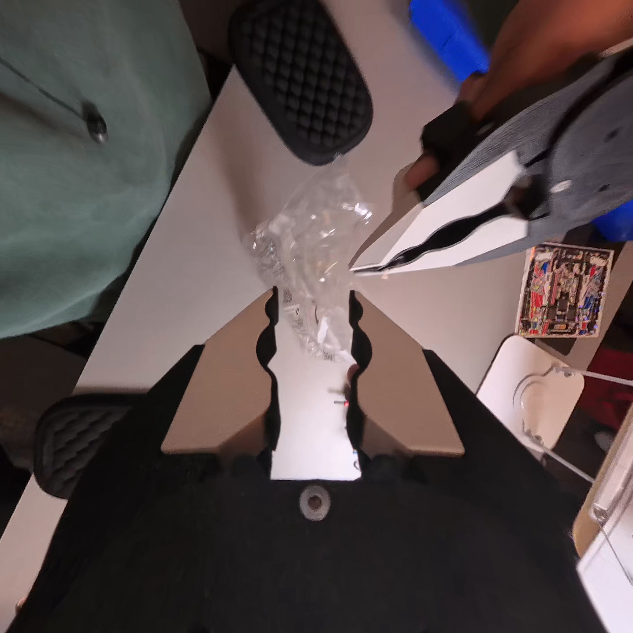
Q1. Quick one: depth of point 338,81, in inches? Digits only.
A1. 12.6

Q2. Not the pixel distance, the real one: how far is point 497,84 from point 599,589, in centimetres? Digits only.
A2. 52.2

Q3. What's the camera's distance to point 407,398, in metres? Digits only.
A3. 0.075

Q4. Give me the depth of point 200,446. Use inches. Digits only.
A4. 2.5

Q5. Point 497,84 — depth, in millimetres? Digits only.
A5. 128

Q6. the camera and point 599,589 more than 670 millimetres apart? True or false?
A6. false

